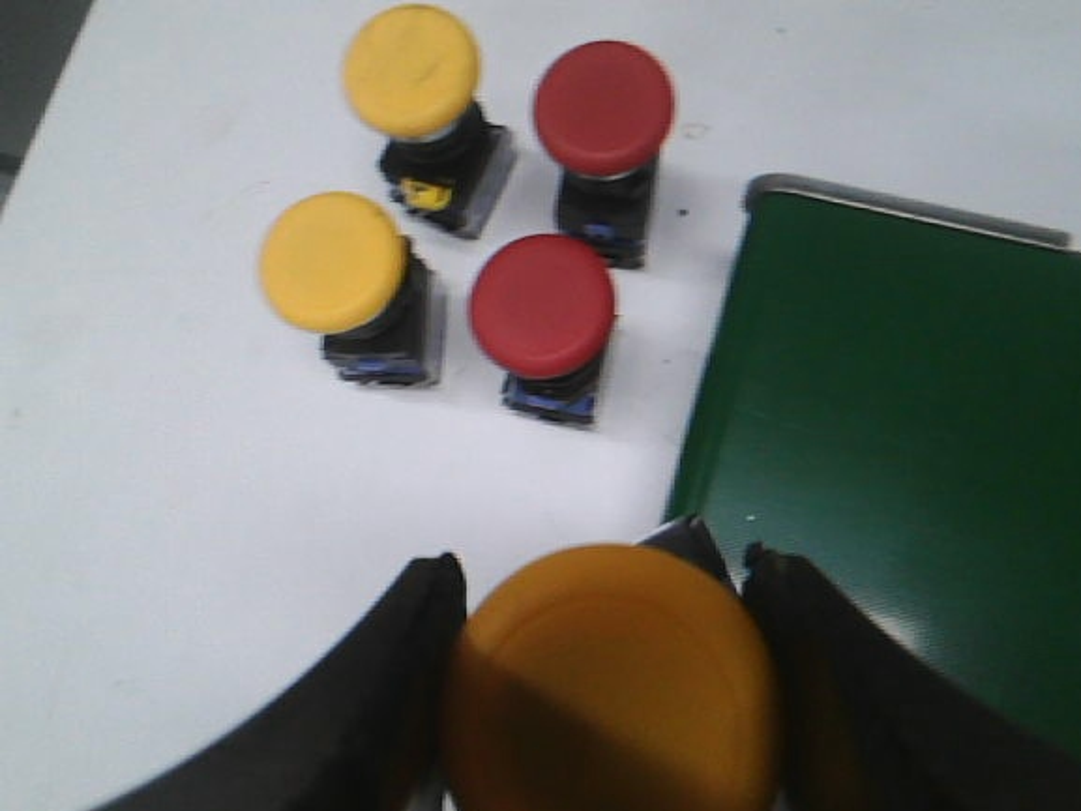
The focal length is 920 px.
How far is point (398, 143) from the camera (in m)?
0.267
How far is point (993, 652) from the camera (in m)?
0.217
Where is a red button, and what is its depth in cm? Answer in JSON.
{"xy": [606, 98], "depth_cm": 24.6}
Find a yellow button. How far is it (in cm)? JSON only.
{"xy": [334, 251], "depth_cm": 24.1}
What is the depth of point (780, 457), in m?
0.230
